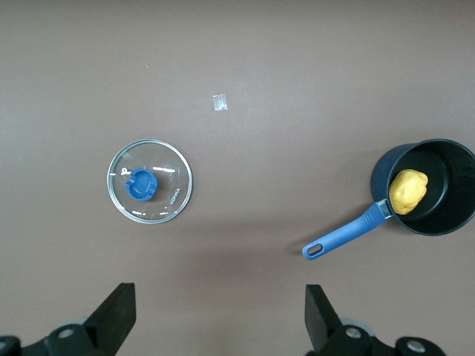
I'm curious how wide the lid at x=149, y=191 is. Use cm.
17.4 centimeters.

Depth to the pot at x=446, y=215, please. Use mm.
551 millimeters.

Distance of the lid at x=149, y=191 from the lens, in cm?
52.6 centimeters.

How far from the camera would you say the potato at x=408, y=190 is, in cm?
53.6 centimeters.

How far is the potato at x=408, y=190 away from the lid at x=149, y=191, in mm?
482 millimeters.

